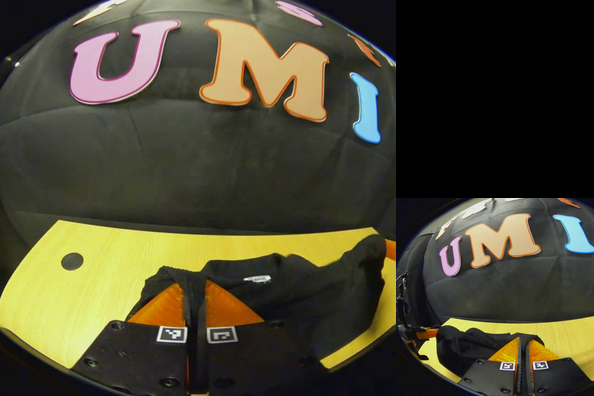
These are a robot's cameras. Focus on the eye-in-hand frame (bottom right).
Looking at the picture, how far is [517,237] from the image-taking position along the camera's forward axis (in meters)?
0.32

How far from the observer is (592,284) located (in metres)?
0.23

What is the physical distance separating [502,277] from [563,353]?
1.360ft

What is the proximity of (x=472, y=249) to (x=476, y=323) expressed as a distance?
17.58 inches

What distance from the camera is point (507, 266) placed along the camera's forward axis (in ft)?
1.27

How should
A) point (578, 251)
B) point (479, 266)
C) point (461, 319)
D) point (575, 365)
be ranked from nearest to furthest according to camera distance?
point (575, 365) < point (578, 251) < point (479, 266) < point (461, 319)

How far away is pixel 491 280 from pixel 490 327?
10.12 inches

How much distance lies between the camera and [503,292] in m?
0.44

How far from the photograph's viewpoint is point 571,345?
0.17m

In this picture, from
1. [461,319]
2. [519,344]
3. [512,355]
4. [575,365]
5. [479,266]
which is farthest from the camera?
[461,319]

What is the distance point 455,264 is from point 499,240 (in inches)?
12.38

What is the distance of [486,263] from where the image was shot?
0.42 m

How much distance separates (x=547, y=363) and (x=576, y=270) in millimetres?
415

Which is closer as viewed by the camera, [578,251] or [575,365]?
[575,365]

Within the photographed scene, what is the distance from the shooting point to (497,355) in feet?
0.28

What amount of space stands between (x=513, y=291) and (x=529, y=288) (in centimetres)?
7.6

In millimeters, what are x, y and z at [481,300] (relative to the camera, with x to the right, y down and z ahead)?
(-77, 18, 511)

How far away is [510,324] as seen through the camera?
39.7 cm

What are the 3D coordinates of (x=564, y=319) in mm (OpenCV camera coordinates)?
(338, 125, 342)

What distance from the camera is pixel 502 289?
1.431 ft

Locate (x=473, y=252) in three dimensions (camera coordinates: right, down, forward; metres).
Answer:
(-0.126, -0.255, 0.413)

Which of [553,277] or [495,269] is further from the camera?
[495,269]

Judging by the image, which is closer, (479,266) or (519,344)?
(519,344)
